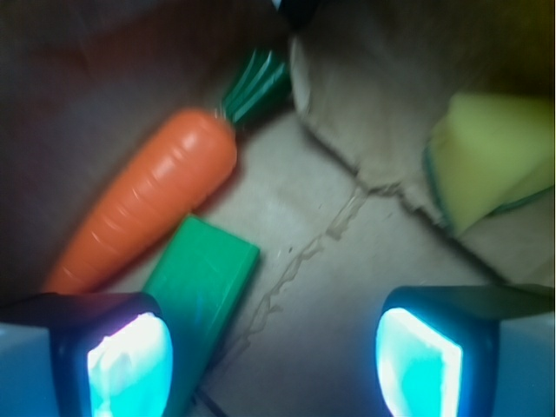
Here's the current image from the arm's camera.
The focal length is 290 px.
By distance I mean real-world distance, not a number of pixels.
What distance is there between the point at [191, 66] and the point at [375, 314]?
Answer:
0.121 m.
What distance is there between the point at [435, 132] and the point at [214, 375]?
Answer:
0.121 m.
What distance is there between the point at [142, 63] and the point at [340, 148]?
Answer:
0.079 m.
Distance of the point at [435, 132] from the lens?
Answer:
0.106 m.
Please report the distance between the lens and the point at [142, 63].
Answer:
0.102 m.
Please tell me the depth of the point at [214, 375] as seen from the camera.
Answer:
0.098 m.
